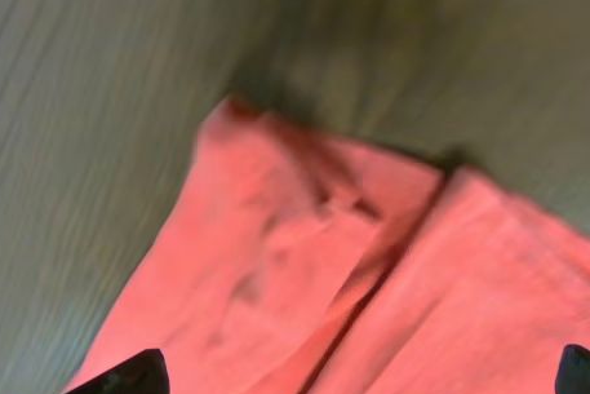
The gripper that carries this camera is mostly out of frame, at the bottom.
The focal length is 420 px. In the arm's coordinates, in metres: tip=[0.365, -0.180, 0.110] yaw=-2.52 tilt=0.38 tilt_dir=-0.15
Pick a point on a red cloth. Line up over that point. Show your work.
Red cloth: pixel (304, 209)
Going straight down, the gripper lands at: (423, 266)
Offset right in the picture ≈ -0.048 m
Offset up in the picture ≈ 0.028 m
Picture right, in the arm's axes = (cos(yaw), sin(yaw)) = (cos(-2.52), sin(-2.52)) = (-0.813, -0.582)
Picture up, in the arm's axes = (-sin(yaw), cos(yaw)) = (0.582, -0.813)
Move = offset right × picture right + offset up × picture up = -0.048 × (-0.813, -0.582) + 0.028 × (0.582, -0.813) = (0.055, 0.005) m
Goal = tip + move = (0.365, -0.180) + (0.055, 0.005) = (0.420, -0.175) m
Distance to move = √(0.055² + 0.005²) = 0.055 m
Lined up before moving (within 0.02 m)? 0.055 ≥ 0.02, so no
